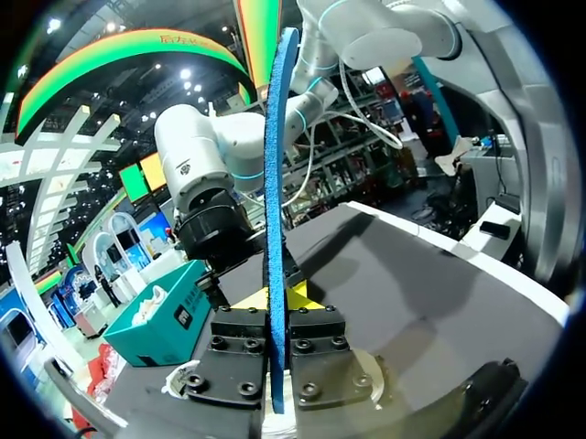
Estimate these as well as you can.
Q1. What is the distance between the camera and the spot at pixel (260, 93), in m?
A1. 5.865 m

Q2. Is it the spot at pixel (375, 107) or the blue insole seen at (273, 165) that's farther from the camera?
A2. the spot at pixel (375, 107)

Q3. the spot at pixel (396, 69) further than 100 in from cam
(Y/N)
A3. Y

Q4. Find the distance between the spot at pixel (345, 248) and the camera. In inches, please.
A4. 20.5 in

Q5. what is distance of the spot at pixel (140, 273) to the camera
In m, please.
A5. 4.104 m

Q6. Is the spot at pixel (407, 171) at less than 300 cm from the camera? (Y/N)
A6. Y

